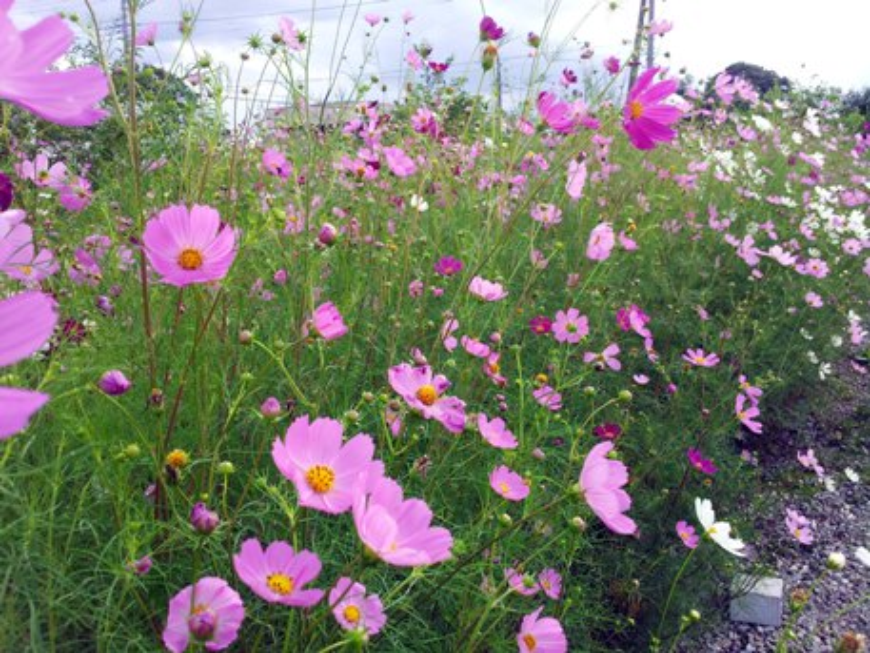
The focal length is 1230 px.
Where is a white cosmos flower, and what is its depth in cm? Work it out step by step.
Pixel: (718, 528)
Endpoints: (695, 499), (741, 556)
Apparent span = √((741 - 695)² + (556 - 499)²) = 73 px
Real span ≈ 7.5 cm
Depth = focal length × real span / apparent span = 1230 × 7.5 / 73 = 126.4 cm
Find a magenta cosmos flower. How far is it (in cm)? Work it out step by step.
Pixel: (324, 463)
Endpoints: (284, 436), (360, 486)
Apparent span = √((360 - 284)² + (486 - 436)²) = 91 px
Real span ≈ 6.4 cm
Depth = focal length × real span / apparent span = 1230 × 6.4 / 91 = 86.5 cm
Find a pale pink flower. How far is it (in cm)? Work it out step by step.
Pixel: (608, 490)
Endpoints: (594, 446), (621, 534)
Apparent span = √((621 - 594)² + (534 - 446)²) = 92 px
Real span ≈ 7.0 cm
Depth = focal length × real span / apparent span = 1230 × 7.0 / 92 = 93.6 cm
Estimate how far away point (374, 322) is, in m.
1.466
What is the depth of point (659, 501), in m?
1.494
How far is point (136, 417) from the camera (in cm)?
115.4
